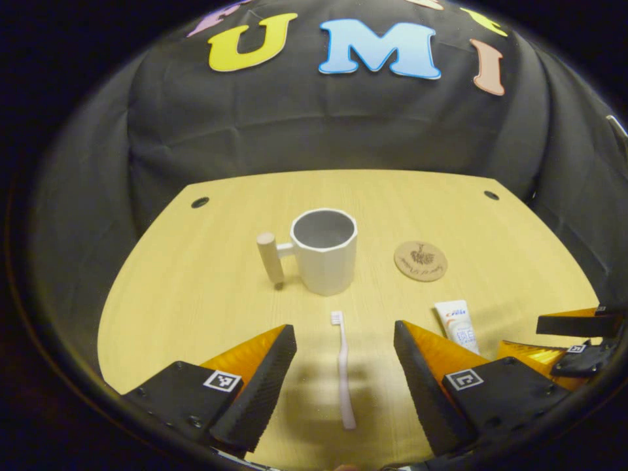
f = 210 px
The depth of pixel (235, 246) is 39 cm.
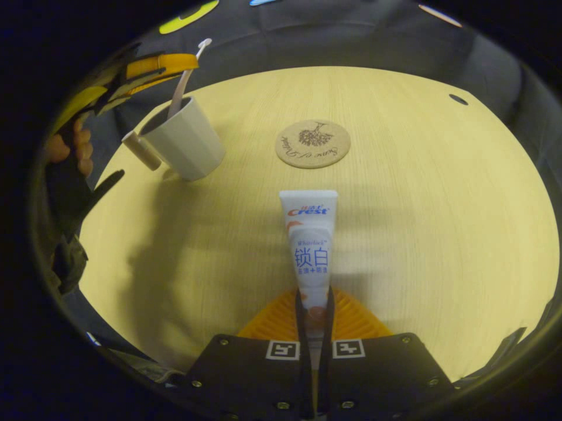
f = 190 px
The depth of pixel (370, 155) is 20 cm.
